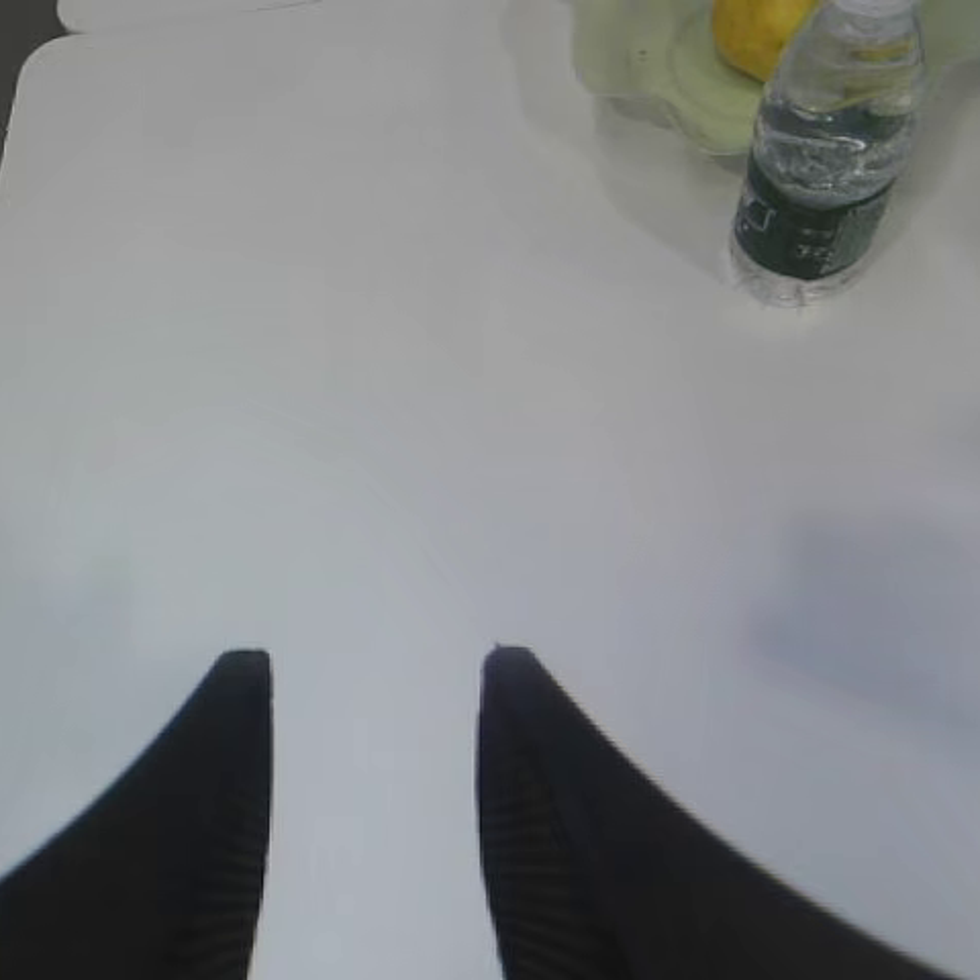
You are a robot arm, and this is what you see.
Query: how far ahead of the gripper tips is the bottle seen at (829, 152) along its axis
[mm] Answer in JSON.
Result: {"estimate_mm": 313}
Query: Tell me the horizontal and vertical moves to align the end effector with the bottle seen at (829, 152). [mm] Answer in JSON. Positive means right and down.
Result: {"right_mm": 181, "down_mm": -42}
